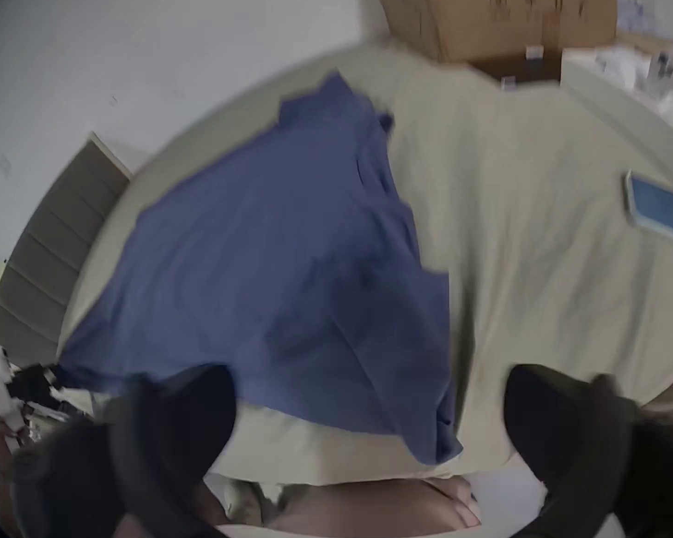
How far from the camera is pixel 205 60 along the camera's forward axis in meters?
0.769

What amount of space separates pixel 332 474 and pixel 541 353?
6.80 inches

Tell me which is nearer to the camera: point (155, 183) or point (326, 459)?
point (326, 459)

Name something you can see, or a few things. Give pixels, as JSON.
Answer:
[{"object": "shirt", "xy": [259, 259]}]

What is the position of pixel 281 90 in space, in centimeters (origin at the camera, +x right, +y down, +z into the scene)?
(-16.6, -49.0, 61.1)

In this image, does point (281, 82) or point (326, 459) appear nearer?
point (326, 459)

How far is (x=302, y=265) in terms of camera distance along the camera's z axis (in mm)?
236

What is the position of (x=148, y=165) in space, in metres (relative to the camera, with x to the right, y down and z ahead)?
(-0.847, -0.430, 0.913)

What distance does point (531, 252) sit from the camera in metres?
0.169

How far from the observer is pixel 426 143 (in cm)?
27.6

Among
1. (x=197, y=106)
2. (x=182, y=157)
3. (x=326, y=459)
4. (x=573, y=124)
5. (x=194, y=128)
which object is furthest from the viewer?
(x=197, y=106)

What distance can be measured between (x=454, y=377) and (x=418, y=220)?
140 mm

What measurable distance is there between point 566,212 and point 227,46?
1.206 meters

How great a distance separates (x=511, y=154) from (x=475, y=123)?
75 millimetres

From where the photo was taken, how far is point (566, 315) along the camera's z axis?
0.136 metres

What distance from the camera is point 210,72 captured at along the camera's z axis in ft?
2.687

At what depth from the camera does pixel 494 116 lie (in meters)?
0.257

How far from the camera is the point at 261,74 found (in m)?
0.866
